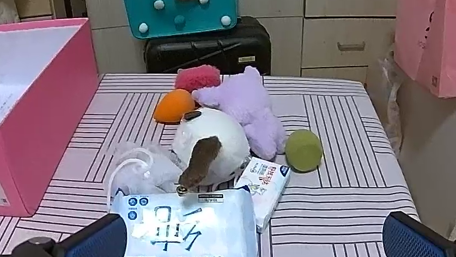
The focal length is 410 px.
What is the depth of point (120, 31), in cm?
124.5
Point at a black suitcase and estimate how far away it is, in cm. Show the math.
Location: (206, 43)
Opposite edges: (144, 45), (271, 45)
Apparent size = 271 - 144 = 127 px
Actual size ≈ 35.3 cm
Distance from the camera = focal length · actual size / apparent size = 410 · 35.3 / 127 = 114.0 cm
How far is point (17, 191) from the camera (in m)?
0.34
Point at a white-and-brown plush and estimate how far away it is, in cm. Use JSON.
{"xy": [212, 148], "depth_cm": 33.2}
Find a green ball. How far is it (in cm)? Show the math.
Location: (303, 151)
Opposite edges: (299, 129), (307, 173)
Apparent size = √((307 - 299)² + (173 - 129)²) = 45 px
Actual size ≈ 4.7 cm
Distance from the camera = focal length · actual size / apparent size = 410 · 4.7 / 45 = 42.8 cm
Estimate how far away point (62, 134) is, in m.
0.45
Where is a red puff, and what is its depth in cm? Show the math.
Location: (196, 75)
Opposite edges: (174, 83), (220, 73)
Apparent size = √((220 - 174)² + (83 - 73)²) = 47 px
Actual size ≈ 6.0 cm
Distance from the camera = focal length · actual size / apparent size = 410 · 6.0 / 47 = 52.3 cm
